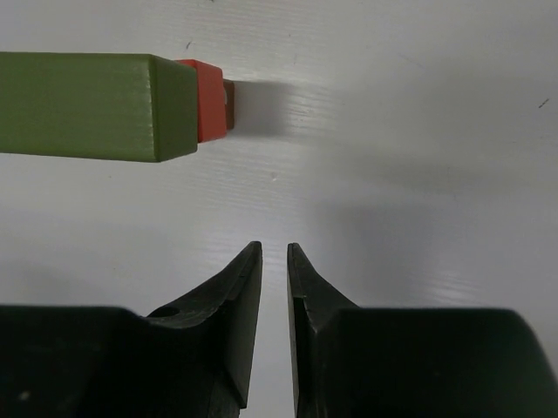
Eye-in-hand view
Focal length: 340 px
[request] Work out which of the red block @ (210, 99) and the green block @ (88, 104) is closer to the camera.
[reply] The green block.
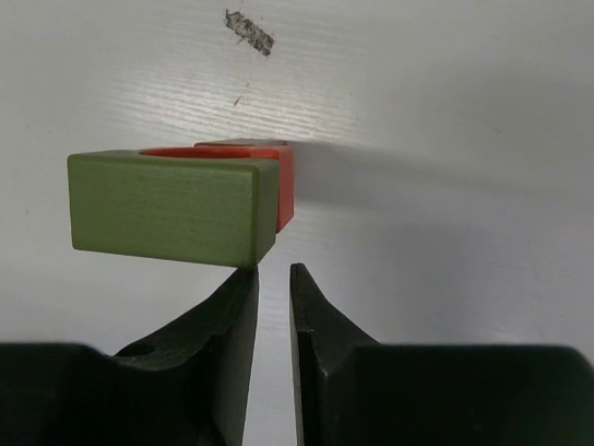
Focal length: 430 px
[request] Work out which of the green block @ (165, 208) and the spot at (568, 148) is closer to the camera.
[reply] The green block @ (165, 208).
